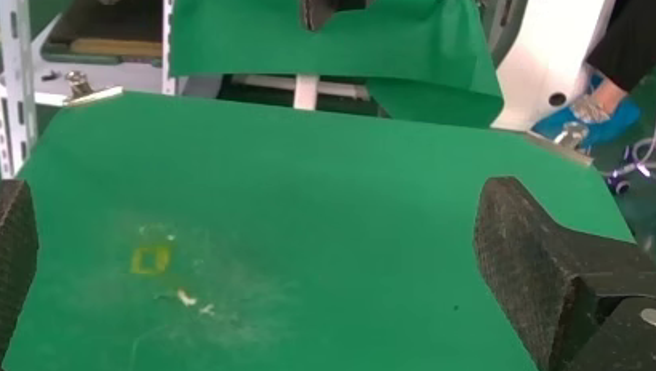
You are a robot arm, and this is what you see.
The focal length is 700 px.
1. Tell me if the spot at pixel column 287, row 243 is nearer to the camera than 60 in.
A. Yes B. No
A
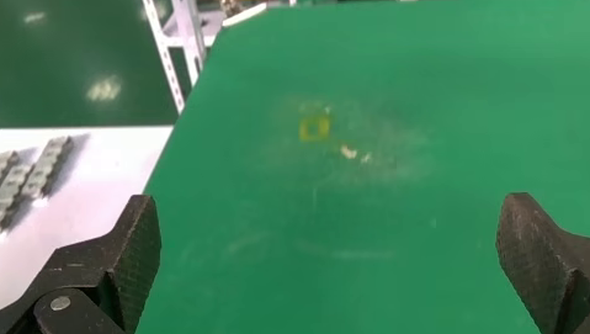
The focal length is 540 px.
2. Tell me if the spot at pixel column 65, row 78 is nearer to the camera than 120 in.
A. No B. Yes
B
